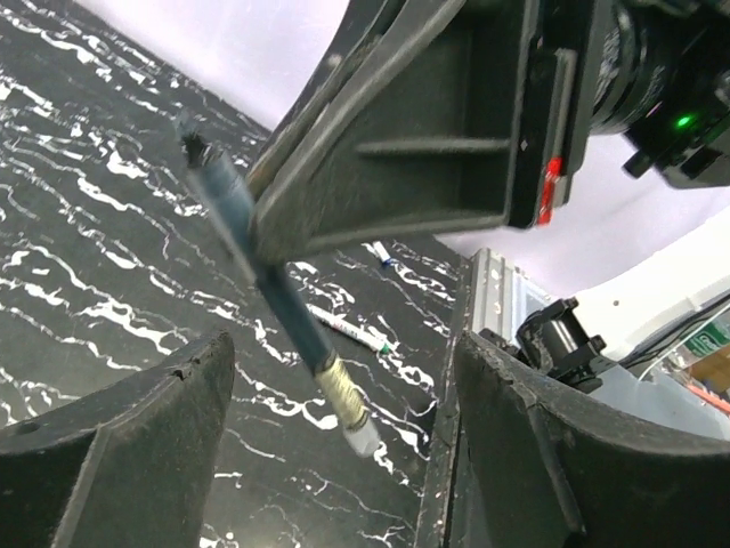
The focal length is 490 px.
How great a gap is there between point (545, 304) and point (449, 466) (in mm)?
393

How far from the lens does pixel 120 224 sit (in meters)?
0.46

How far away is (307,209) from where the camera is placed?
116 mm

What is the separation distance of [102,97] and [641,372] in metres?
0.86

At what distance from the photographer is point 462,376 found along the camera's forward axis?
0.454 feet

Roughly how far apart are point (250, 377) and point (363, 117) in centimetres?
34.5

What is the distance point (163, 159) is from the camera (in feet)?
1.80

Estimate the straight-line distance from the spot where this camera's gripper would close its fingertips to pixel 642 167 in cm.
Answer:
18.9

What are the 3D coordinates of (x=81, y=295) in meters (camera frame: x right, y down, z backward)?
(-0.230, 0.017, -0.392)

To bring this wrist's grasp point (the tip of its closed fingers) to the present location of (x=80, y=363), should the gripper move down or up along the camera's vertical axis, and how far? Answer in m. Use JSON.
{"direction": "down", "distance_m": 0.047}

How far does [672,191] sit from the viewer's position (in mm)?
676

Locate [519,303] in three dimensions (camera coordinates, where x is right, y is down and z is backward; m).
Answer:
(0.232, 0.044, -0.750)

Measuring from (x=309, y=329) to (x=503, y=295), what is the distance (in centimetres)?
64.9

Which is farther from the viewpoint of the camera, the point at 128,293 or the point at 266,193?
the point at 128,293

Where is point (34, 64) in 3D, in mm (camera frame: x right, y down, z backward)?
(-371, -235, -539)

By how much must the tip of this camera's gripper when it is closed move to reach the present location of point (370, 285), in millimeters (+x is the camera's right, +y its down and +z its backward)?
(13, -5, -444)

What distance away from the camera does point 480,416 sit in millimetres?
118

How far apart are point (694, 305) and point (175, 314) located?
1.502ft

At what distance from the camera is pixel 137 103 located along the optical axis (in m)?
0.59

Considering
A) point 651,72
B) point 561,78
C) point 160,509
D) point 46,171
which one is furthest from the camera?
point 46,171

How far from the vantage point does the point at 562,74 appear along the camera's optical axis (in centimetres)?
13.3

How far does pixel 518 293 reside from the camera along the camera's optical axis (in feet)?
2.51

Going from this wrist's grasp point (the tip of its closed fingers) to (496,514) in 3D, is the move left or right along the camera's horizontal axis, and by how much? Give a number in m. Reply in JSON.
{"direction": "right", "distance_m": 0.035}

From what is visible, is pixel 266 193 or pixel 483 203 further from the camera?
pixel 483 203

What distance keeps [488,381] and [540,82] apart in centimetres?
8.2

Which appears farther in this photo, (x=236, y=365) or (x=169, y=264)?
(x=169, y=264)

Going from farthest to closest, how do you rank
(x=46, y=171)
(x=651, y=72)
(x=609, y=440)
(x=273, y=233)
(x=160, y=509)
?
(x=46, y=171) → (x=651, y=72) → (x=273, y=233) → (x=160, y=509) → (x=609, y=440)
